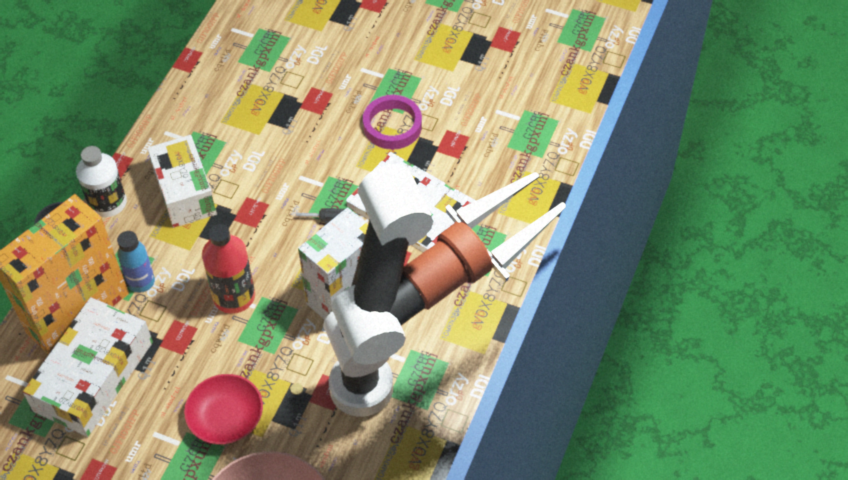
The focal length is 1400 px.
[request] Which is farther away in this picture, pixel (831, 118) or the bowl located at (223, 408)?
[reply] Pixel (831, 118).
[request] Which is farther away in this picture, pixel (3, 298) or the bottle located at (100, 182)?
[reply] Pixel (3, 298).
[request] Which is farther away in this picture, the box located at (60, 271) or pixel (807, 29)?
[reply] Pixel (807, 29).
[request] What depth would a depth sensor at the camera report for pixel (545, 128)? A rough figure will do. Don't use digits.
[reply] Two hundred thirty-four centimetres.
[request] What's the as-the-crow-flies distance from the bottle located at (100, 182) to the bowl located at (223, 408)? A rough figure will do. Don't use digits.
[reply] Forty-one centimetres.
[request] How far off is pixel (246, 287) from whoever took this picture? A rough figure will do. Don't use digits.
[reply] Two hundred ten centimetres.
